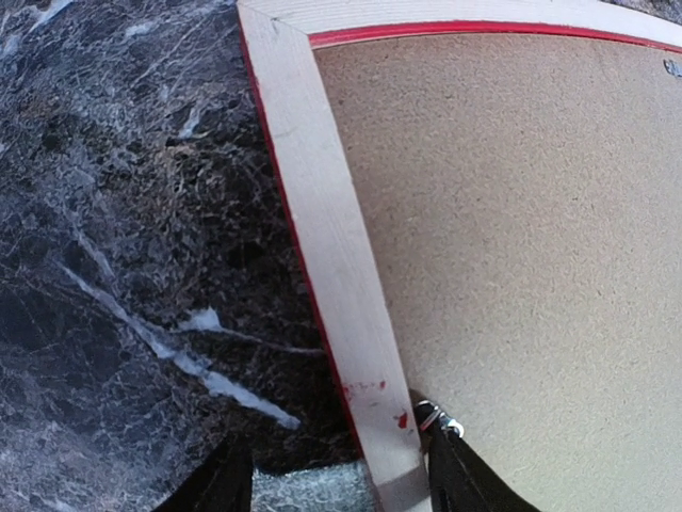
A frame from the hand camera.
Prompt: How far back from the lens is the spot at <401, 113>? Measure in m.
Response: 0.10 metres

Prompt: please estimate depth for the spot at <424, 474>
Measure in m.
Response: 0.10 metres

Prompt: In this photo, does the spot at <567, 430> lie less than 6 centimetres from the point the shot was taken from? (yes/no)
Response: no

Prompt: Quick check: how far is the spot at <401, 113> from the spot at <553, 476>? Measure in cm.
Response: 15 centimetres

